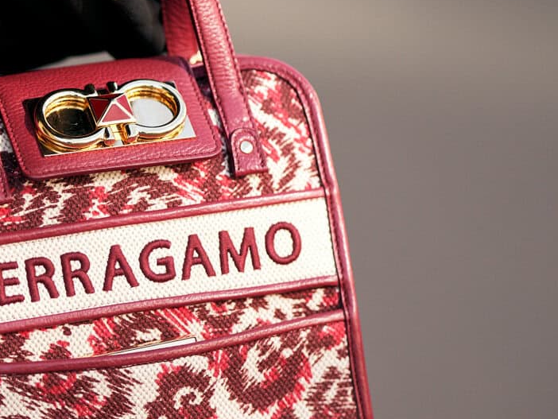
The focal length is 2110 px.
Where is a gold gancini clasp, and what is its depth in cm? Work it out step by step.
Position in the image: (110, 116)
Opposite edges: (36, 124), (184, 108)
Size in pixels = sqrt((184 - 36)^2 + (124 - 108)^2) = 149 px
True size: about 6.3 cm
Depth = focal length * true size / size in pixels = 2110 * 6.3 / 149 = 89.2 cm
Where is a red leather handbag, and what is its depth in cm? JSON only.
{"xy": [100, 356], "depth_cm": 87.7}
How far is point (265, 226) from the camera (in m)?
0.894
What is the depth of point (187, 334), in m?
0.887
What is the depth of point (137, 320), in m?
0.881
